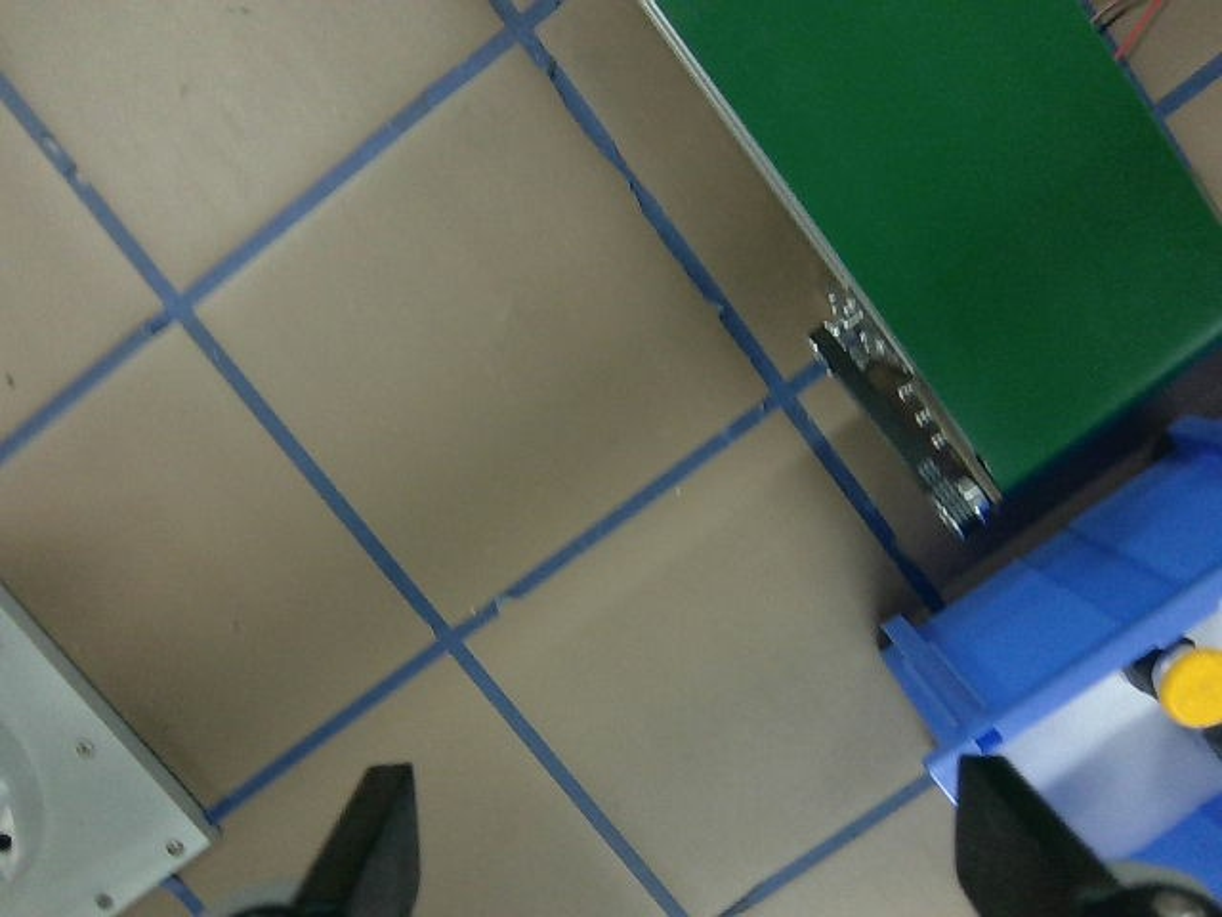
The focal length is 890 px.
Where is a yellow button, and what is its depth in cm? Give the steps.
Position in the image: (1190, 688)
Opposite edges: (1190, 652), (1190, 726)
Apparent size = 726 − 652 = 74 px
Physical size ≈ 3.6 cm
Depth = focal length × physical size / apparent size = 890 × 3.6 / 74 = 43.3 cm
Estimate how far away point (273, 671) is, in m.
0.53
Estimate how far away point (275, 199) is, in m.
0.48
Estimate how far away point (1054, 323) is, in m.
0.41
